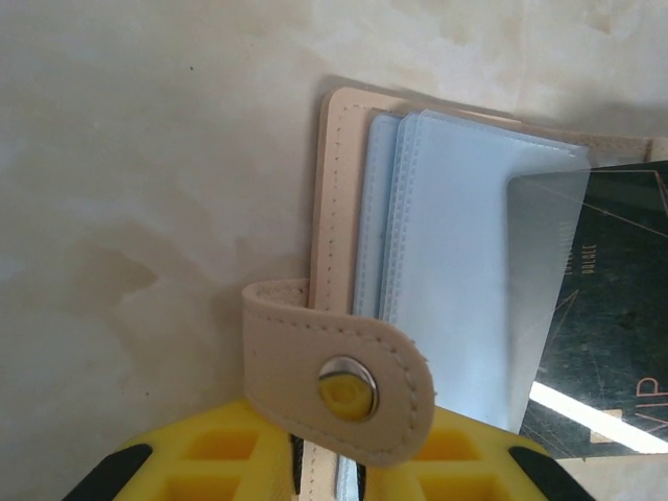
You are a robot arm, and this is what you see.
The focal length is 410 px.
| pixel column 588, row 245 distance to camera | 12 centimeters |
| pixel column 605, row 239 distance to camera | 12 centimeters |
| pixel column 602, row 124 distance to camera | 13 centimeters |
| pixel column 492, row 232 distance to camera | 12 centimeters |
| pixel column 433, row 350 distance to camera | 11 centimeters |
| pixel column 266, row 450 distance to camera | 6 centimeters |
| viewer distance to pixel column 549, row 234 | 12 centimeters |
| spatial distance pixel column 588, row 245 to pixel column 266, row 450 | 11 centimeters |
